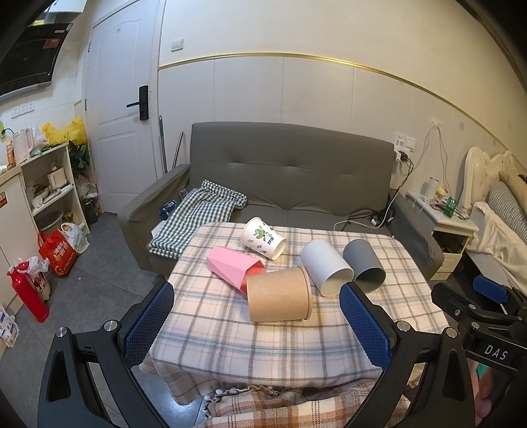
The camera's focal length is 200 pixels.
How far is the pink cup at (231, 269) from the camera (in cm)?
34.5
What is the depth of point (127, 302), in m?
0.824
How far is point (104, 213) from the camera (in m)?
1.577
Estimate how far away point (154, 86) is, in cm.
96.3
